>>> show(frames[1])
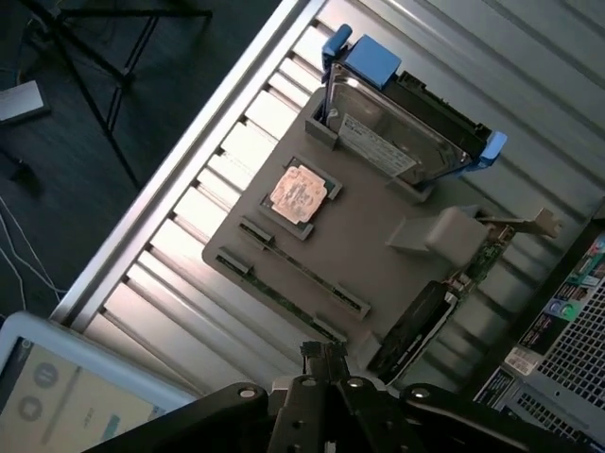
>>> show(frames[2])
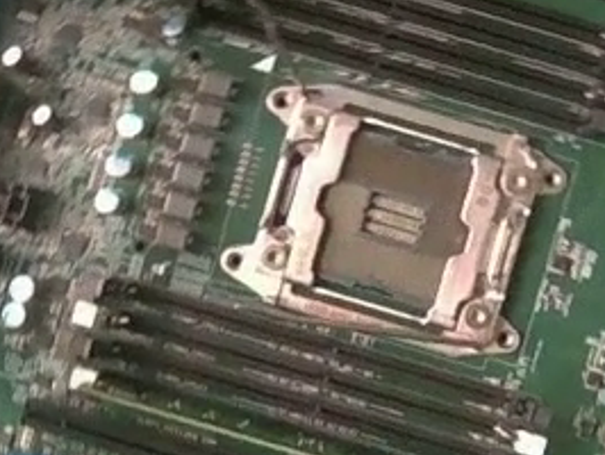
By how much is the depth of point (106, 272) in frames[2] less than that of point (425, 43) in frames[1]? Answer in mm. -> 60 millimeters.
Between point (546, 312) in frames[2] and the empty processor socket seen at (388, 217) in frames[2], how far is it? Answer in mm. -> Around 62 millimeters.
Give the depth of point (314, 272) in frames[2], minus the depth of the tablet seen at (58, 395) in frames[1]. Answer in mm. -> -46 millimeters.
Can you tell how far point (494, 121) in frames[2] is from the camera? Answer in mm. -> Around 300 millimeters.
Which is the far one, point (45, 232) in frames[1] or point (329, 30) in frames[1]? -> Point (45, 232) in frames[1].
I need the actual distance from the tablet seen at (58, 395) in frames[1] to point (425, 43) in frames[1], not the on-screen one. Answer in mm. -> Around 489 millimeters.
